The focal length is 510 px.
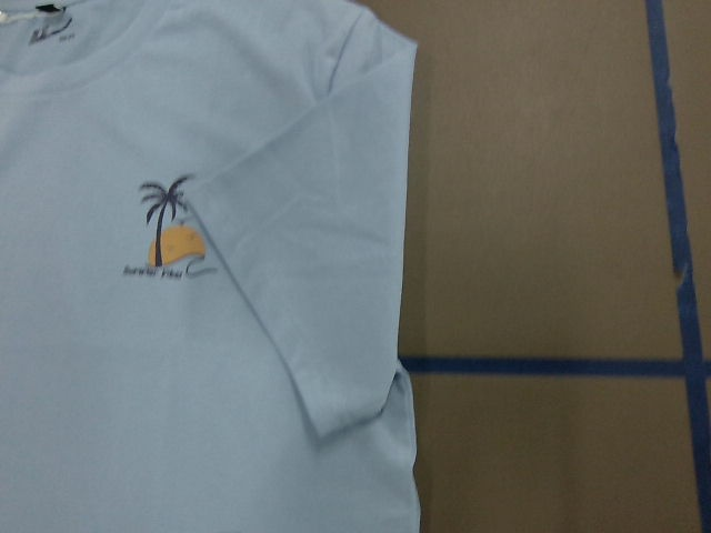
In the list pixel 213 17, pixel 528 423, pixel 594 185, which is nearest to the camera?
pixel 528 423

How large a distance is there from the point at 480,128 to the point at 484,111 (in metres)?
0.011

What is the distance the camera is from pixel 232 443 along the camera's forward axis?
0.981 ft

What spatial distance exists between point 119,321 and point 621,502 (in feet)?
1.005

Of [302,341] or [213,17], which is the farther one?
[213,17]

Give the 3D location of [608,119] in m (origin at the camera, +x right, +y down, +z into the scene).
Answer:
(0.151, -0.088, 0.309)

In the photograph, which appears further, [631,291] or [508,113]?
[508,113]

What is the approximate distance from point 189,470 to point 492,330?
0.634 ft

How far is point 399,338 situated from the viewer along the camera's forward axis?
0.984 feet

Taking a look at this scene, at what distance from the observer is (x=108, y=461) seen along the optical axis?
0.305m

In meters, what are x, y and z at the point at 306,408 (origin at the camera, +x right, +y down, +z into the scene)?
(-0.030, 0.083, 0.298)

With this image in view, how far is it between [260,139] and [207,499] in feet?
0.729

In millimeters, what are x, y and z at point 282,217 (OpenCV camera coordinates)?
(-47, -30, 324)

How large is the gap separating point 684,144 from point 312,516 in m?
0.302

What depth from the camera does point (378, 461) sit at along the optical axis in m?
0.288

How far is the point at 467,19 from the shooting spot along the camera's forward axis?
13.18 inches

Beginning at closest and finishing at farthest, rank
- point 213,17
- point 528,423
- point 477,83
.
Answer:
1. point 528,423
2. point 477,83
3. point 213,17

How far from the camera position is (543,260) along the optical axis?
11.72 inches

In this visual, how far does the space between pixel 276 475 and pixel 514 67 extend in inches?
11.29

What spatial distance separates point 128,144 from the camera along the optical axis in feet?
1.147

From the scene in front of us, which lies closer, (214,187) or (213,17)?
(214,187)

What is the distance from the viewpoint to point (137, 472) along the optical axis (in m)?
0.301

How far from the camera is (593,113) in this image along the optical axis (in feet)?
1.020
